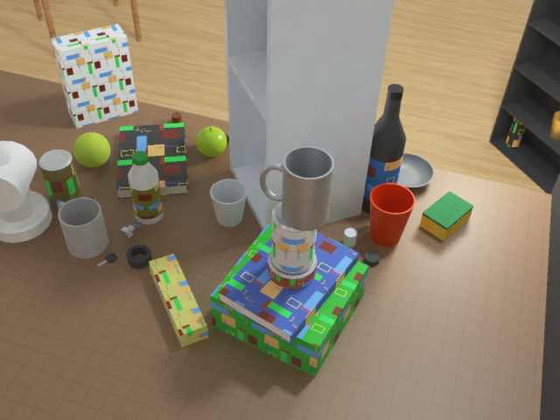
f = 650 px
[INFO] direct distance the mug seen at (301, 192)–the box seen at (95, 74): 0.8 m
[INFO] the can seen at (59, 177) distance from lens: 1.3 m
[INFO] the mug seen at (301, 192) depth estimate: 1.0 m
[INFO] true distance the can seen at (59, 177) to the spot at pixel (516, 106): 1.8 m
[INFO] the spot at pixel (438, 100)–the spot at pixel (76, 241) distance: 2.0 m
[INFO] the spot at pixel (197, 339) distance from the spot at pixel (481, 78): 2.2 m
